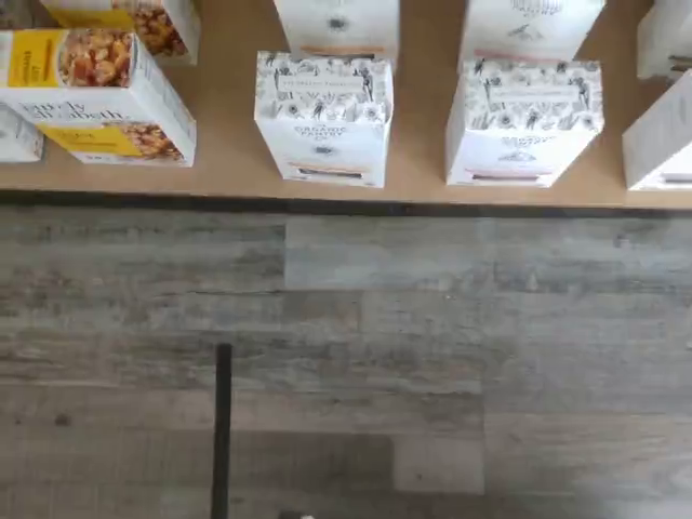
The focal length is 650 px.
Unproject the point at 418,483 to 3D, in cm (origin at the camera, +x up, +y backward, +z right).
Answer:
(-25.0, -77.0, 7.5)

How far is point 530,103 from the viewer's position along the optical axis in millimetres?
581

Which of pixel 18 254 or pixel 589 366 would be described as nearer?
pixel 589 366

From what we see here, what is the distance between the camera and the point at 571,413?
2.550 ft

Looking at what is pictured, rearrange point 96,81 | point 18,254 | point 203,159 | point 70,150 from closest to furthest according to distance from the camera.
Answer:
point 96,81 < point 70,150 < point 203,159 < point 18,254

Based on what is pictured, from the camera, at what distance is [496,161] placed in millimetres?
658

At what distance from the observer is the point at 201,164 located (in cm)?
77.3

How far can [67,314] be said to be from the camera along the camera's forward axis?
32.46 inches

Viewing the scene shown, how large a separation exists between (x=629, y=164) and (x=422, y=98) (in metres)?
0.247

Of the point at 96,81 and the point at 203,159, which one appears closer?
the point at 96,81

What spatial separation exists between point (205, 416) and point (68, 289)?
0.788 feet

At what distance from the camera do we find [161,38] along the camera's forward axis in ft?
2.399

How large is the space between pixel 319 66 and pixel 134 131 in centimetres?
21.0

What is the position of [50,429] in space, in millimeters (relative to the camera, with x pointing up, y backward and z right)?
(-193, -801, -372)

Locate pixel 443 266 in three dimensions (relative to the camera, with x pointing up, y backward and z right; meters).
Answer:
(0.006, -0.815, 0.111)

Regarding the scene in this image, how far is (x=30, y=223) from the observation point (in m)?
0.846

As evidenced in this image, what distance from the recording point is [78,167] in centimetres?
77.9

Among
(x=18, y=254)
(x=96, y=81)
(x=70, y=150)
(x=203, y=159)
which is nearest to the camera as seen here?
(x=96, y=81)

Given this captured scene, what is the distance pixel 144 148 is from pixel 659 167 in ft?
1.765

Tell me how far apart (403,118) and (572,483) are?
1.546 feet

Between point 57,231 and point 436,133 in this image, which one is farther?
point 57,231

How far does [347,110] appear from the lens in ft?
1.912

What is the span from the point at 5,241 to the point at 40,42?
1.150ft
